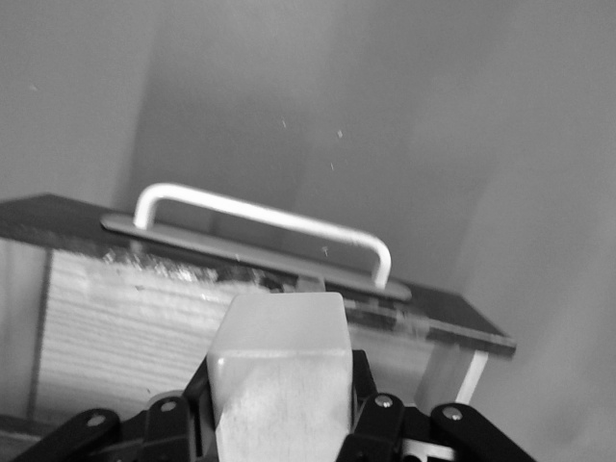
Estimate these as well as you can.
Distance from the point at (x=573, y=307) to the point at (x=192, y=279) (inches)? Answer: About 17 inches.
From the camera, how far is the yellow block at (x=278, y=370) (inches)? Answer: About 5 inches.
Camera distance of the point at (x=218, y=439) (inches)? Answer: About 5 inches.
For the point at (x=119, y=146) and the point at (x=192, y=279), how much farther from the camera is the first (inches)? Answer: About 6 inches.
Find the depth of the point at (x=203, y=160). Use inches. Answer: About 14 inches.
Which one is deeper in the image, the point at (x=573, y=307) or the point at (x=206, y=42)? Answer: The point at (x=573, y=307).
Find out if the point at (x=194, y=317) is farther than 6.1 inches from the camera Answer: Yes.
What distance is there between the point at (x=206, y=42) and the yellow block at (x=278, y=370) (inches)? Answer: About 13 inches.
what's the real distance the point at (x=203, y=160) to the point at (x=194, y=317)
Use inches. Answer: About 6 inches.
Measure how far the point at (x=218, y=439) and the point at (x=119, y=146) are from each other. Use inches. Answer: About 12 inches.
